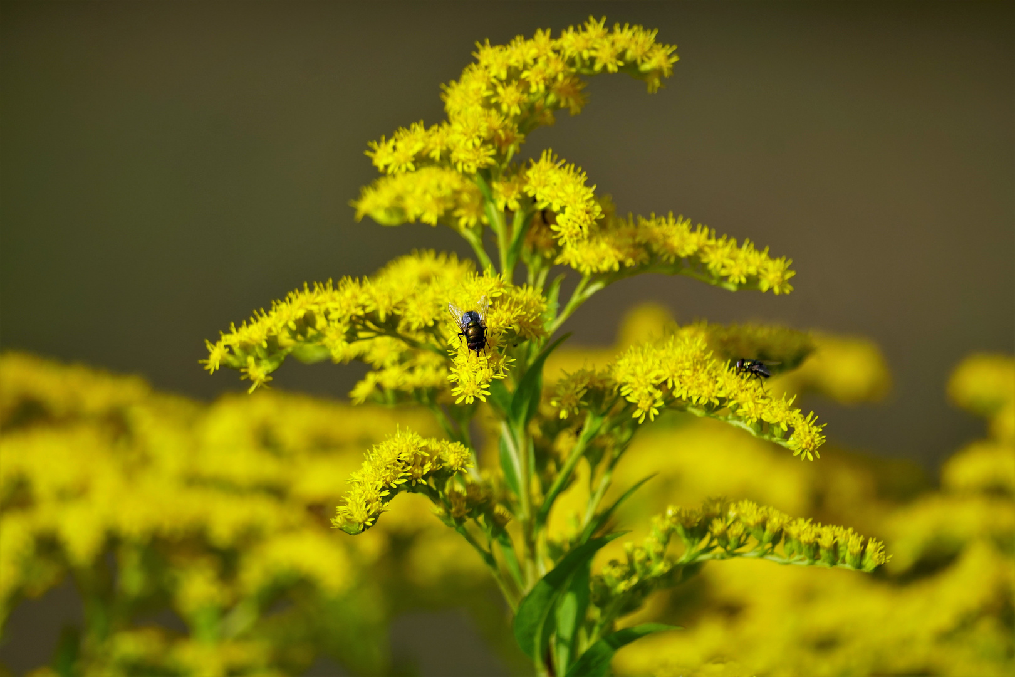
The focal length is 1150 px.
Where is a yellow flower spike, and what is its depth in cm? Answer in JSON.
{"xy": [713, 386], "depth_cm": 16.0}
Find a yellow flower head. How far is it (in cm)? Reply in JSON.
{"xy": [391, 328], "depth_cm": 16.7}
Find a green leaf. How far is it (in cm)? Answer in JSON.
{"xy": [549, 596], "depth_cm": 16.1}
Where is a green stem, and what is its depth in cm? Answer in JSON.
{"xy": [571, 464], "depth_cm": 17.4}
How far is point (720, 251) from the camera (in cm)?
17.1
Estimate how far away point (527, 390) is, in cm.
16.7
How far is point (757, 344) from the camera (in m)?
0.182
